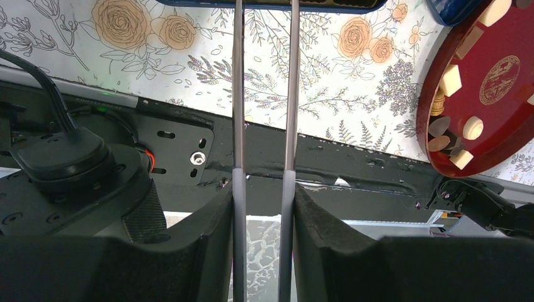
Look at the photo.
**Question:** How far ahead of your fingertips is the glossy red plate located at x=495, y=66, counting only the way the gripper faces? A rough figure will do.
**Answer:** approximately 25 cm

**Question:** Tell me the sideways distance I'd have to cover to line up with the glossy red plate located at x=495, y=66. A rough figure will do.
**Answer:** 31 cm to the right

